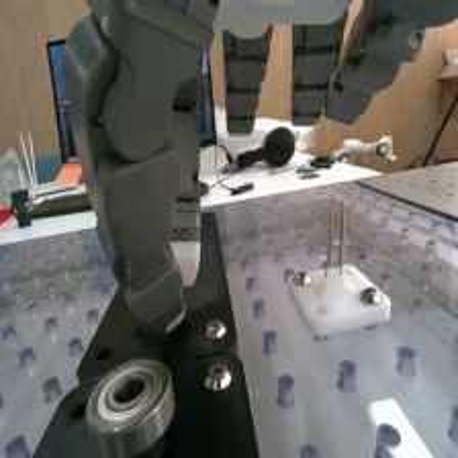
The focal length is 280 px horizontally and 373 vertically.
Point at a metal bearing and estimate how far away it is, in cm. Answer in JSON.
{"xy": [131, 405], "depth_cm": 7.5}
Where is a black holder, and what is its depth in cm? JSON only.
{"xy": [205, 424], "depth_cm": 8.7}
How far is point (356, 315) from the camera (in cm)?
12.7
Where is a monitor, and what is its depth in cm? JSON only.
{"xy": [56, 50], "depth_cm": 93.1}
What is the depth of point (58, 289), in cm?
21.0
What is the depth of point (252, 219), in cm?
28.7
